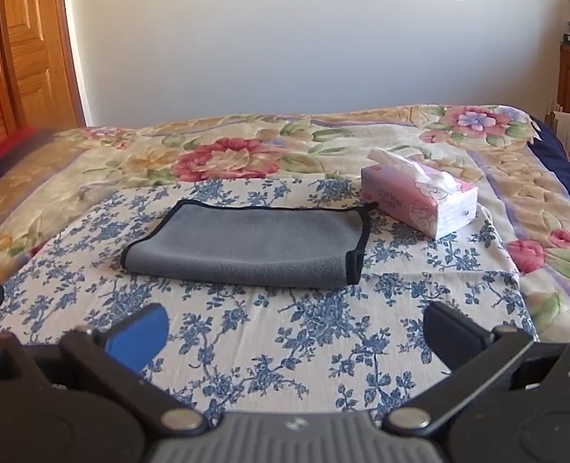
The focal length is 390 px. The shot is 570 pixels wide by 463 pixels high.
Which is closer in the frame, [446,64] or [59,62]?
[446,64]

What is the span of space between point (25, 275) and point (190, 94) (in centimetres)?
153.7

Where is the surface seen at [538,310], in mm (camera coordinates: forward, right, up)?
(359, 281, -92)

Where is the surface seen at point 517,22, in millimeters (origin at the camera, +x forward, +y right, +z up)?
(1319, 1042, 933)

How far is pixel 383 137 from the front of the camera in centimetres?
87.0

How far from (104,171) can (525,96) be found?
175.8 cm

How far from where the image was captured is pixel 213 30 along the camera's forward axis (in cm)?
162.6

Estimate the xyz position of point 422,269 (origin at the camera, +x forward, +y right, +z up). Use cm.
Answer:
(42.6, 15.8, -4.5)

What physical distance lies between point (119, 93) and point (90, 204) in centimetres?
143.0

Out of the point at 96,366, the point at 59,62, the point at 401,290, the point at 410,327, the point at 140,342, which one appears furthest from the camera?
the point at 59,62

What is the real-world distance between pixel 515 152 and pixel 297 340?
700 mm

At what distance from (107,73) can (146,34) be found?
0.332 meters

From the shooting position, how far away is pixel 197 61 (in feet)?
5.638

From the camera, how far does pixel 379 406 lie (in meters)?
0.277

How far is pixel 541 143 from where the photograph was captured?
2.531 feet

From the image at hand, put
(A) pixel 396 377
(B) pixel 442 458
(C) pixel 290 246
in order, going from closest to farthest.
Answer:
(B) pixel 442 458 → (A) pixel 396 377 → (C) pixel 290 246

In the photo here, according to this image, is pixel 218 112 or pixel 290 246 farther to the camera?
pixel 218 112

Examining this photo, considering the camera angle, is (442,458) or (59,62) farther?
(59,62)

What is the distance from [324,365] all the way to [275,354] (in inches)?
1.82

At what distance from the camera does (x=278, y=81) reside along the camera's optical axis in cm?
170.9

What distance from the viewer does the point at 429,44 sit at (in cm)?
148.1

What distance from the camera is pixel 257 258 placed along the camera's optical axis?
1.504 feet

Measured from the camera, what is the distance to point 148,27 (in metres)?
1.656
